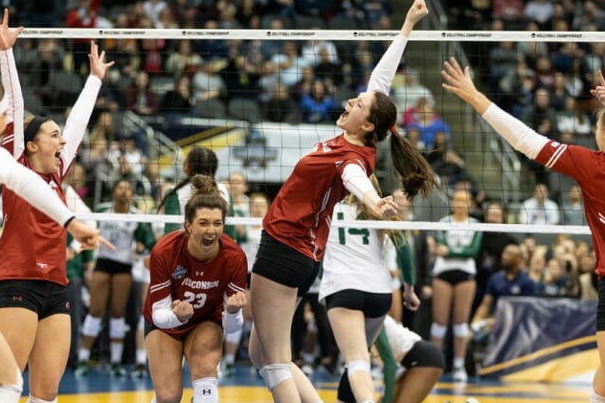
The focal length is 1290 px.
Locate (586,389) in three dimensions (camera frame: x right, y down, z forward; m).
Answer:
(3.55, 2.35, 16.28)

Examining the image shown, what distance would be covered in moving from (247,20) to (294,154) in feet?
15.9

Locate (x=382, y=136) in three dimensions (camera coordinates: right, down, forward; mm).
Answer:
(475, -387, 7714)

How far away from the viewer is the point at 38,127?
7.33m

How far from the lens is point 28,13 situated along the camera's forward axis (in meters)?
21.8

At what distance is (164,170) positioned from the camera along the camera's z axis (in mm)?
18479

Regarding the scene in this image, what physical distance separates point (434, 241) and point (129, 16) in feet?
23.4

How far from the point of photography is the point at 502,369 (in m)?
17.1

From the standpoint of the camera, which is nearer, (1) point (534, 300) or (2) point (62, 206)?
(2) point (62, 206)

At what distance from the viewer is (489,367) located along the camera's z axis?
56.6ft

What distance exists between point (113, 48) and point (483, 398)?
881 cm

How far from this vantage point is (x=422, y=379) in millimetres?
10553

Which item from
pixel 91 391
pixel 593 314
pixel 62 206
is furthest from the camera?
pixel 593 314

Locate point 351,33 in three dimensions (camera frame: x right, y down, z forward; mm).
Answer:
(369, -1255, 9713)

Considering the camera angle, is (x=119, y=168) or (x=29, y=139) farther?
(x=119, y=168)

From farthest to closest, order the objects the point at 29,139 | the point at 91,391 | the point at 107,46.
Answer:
1. the point at 107,46
2. the point at 91,391
3. the point at 29,139

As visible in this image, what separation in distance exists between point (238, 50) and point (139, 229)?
20.4ft

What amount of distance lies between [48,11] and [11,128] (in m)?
15.1

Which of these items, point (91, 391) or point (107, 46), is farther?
point (107, 46)

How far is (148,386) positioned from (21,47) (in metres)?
6.33

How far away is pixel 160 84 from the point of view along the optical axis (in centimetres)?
1961

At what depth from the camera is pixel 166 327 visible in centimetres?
761

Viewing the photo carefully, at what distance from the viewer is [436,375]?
416 inches
